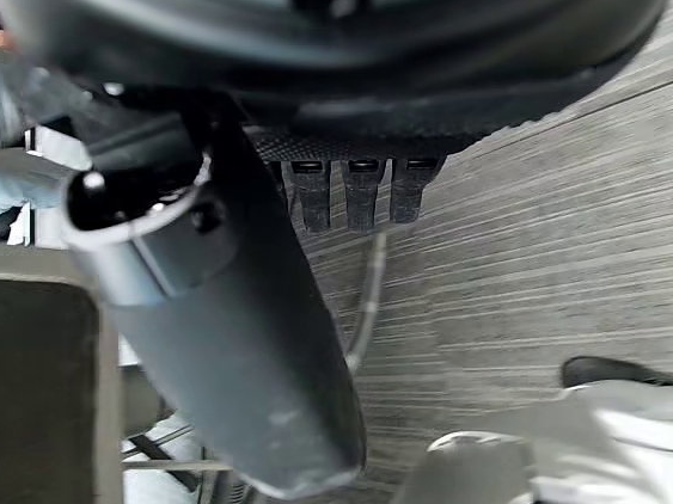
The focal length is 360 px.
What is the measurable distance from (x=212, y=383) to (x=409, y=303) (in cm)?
74.2

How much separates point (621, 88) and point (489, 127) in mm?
702

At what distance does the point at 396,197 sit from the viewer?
150mm

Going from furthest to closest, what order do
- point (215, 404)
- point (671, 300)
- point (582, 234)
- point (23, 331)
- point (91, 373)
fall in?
point (582, 234), point (671, 300), point (91, 373), point (23, 331), point (215, 404)

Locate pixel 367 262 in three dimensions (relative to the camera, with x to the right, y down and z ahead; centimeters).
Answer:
(7.1, 2.3, 84.9)

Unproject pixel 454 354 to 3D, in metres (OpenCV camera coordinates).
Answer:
(0.231, 0.200, 0.707)

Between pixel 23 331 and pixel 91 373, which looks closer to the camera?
pixel 23 331

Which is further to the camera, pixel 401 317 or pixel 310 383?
pixel 401 317

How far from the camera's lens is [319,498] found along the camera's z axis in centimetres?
87.5

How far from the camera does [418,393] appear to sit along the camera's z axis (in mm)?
748

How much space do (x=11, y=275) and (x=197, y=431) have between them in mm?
271

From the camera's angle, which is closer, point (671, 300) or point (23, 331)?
point (23, 331)

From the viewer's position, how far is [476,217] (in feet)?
2.30

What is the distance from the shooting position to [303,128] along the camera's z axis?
0.217 ft

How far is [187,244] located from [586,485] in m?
0.28

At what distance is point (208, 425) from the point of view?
0.219 ft

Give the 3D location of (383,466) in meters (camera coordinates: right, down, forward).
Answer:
(0.101, 0.469, 0.783)

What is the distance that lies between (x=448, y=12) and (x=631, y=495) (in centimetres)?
30.4

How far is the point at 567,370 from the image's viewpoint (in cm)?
59.1

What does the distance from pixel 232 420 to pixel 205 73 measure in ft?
0.19

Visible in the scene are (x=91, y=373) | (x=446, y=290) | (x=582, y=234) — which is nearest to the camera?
(x=91, y=373)

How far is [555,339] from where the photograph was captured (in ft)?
1.98

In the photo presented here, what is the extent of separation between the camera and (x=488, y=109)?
2.27 inches
